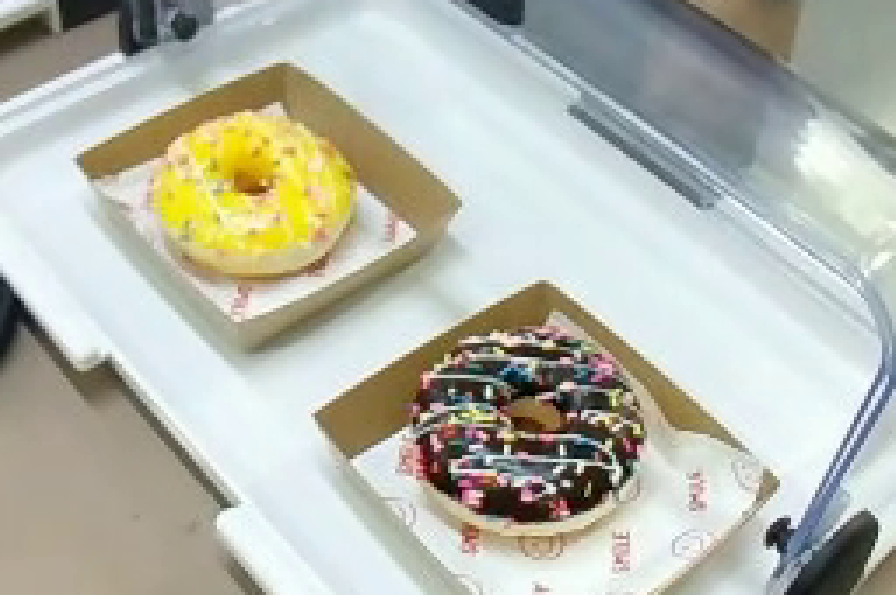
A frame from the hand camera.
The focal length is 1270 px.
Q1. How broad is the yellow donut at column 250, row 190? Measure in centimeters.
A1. 9.1 cm.

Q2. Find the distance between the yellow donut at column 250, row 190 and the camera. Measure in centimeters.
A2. 59.5 cm.

